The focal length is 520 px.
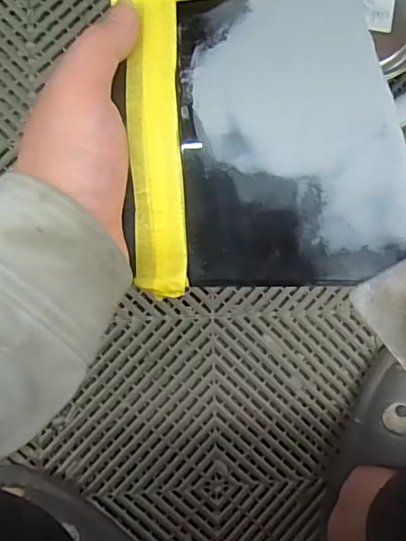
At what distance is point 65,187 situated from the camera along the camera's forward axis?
0.695ft

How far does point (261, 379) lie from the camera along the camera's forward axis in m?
0.606

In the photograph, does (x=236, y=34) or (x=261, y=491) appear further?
(x=261, y=491)

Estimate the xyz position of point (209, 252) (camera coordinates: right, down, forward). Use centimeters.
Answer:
(0.3, -0.9, 25.0)

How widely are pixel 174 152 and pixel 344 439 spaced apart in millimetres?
497

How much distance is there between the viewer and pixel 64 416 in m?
0.566

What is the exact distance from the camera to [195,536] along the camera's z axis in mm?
591

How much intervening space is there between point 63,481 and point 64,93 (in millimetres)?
468

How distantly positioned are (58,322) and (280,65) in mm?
152

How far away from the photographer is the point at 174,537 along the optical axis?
0.587 metres

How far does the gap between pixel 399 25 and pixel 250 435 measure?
1.556ft

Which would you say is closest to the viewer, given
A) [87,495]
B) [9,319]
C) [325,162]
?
[9,319]

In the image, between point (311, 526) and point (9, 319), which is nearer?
point (9, 319)

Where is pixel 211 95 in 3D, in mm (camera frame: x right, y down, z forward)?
(4, -81, 239)

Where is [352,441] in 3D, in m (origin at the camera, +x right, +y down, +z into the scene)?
(0.181, 0.207, 0.624)

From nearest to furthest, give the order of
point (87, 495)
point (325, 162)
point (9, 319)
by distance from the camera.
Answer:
point (9, 319)
point (325, 162)
point (87, 495)

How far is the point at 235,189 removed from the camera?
0.789ft

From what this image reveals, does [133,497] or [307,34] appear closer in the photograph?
[307,34]

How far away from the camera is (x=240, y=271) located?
250 millimetres

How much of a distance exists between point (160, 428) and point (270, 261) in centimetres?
39.5

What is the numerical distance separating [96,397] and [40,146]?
40.8cm

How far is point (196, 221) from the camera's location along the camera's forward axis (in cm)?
24.8

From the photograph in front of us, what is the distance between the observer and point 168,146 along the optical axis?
241mm
